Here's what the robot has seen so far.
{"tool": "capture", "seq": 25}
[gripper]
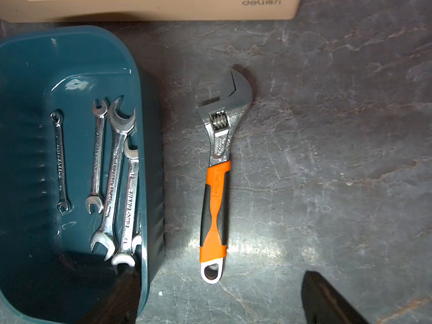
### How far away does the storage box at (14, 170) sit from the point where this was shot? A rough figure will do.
24 cm

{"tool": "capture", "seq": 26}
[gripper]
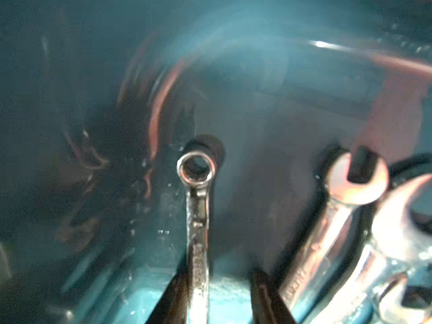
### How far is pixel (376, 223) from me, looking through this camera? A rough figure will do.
8 cm

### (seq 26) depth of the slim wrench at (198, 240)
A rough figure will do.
8 cm

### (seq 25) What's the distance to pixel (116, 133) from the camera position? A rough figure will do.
25 cm

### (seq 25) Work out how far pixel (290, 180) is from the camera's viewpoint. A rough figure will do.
23 cm

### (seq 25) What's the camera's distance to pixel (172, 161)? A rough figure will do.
25 cm

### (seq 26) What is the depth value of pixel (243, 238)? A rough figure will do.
9 cm

